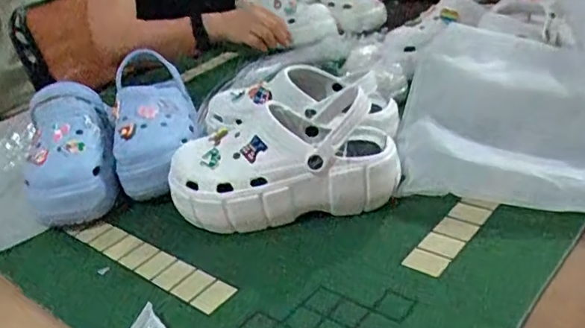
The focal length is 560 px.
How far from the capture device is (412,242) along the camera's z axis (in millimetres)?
586

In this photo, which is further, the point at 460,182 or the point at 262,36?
the point at 262,36

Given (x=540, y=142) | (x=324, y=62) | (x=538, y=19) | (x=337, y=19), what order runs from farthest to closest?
(x=337, y=19) → (x=324, y=62) → (x=538, y=19) → (x=540, y=142)

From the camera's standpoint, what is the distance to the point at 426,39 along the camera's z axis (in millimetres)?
935

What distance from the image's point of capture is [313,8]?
127.0 cm

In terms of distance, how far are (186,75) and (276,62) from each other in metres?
0.259

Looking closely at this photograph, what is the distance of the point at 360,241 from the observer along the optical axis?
23.62 inches

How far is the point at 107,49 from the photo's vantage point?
1.253 metres

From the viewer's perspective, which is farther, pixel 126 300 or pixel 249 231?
pixel 249 231

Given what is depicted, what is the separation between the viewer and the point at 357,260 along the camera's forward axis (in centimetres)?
56.9

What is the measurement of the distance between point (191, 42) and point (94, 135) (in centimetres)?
43.5

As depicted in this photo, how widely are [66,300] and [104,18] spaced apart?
0.771 metres

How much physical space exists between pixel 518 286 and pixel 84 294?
1.439 ft

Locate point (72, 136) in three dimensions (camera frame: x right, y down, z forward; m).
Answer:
(-0.282, -0.036, 0.715)

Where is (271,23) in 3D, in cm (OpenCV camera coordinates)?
(-3.9, -25.6, 101.9)

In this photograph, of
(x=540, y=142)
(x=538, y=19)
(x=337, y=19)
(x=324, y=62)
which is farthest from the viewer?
(x=337, y=19)

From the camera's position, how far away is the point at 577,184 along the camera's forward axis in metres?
0.582

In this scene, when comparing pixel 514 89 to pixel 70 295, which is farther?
pixel 514 89

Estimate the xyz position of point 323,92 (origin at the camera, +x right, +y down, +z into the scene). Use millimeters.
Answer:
(44, -101, 789)

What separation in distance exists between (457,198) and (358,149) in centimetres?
12.6

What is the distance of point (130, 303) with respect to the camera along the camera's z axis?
0.563 meters

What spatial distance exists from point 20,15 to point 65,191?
1062 mm

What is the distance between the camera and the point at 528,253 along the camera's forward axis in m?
0.555
